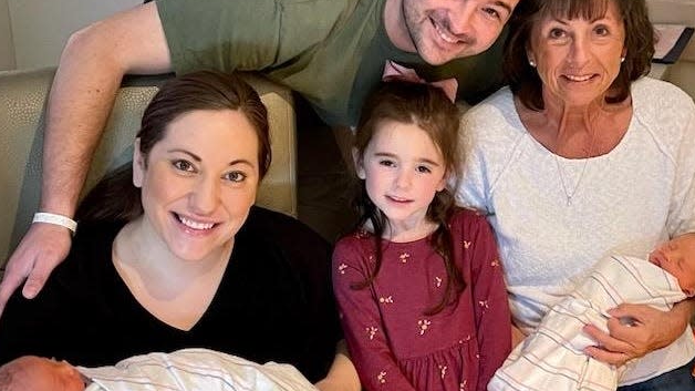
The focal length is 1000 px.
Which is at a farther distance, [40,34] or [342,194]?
[40,34]

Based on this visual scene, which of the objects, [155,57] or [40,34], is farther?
[40,34]

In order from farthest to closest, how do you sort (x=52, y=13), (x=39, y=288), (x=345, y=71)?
(x=52, y=13)
(x=345, y=71)
(x=39, y=288)

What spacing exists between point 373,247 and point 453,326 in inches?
7.0

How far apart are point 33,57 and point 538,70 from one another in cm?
202

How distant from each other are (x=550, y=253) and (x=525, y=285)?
0.07m

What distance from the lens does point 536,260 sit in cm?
166

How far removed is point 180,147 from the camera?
4.69 ft

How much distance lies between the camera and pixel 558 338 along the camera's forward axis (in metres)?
1.55

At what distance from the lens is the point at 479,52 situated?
170 centimetres

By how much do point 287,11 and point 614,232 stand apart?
0.65m

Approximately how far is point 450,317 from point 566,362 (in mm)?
191

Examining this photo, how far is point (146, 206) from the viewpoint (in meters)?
1.46

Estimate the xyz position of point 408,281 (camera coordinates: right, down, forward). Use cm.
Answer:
(10, 14, 158)

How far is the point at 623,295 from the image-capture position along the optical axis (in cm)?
157

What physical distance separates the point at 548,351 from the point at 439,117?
400 millimetres

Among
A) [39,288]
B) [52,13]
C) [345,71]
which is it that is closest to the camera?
[39,288]

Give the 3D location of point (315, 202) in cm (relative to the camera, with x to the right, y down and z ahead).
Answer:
(-6, 1, 195)

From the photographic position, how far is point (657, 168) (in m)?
1.65

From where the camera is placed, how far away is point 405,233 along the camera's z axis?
1602 mm

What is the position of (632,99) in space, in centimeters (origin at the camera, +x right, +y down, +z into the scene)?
(48, -16, 167)

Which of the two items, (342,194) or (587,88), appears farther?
(342,194)

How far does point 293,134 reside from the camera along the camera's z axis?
1.67 meters
